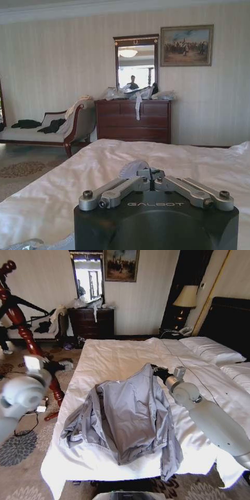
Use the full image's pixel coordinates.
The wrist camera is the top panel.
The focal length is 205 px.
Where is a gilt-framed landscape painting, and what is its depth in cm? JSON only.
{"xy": [186, 44], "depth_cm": 322.7}
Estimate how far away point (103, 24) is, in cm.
343.4
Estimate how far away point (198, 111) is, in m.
3.386
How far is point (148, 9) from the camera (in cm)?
325.6
